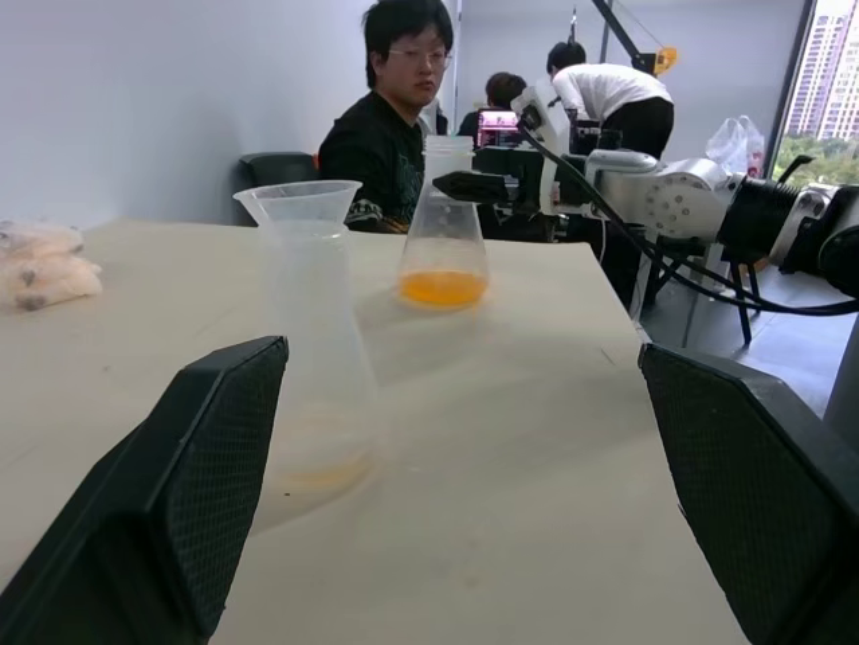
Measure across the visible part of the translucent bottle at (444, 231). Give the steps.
True span ≈ 14.6 cm
Edges: (442, 305), (448, 137)
Span in pixels = sqrt((448 - 442)^2 + (305 - 137)^2) = 168 px
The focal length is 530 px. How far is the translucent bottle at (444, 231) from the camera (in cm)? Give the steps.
Distance from the camera = focal length * true span / span in pixels = 530 * 14.6 / 168 = 46.1 cm
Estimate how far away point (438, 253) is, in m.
0.467
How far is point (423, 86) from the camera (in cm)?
101.9
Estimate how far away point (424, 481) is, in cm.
26.5
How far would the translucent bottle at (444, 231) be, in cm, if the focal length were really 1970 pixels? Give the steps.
Distance from the camera = focal length * true span / span in pixels = 1970 * 14.6 / 168 = 171.2 cm
